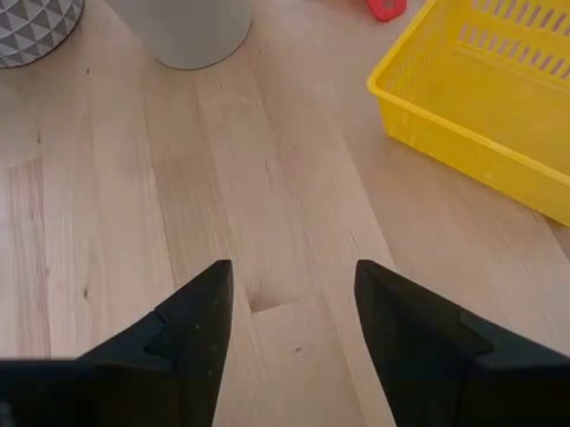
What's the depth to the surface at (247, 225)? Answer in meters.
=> Roughly 0.26 m from the viewpoint.
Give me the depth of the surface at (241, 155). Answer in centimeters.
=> Roughly 28 cm from the viewpoint.
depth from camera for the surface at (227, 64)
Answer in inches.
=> 12 in, roughly.
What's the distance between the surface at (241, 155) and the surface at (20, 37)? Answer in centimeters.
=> Estimated: 23 cm.
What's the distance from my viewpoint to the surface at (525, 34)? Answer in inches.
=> Roughly 10 in.
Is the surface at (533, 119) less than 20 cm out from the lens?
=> no
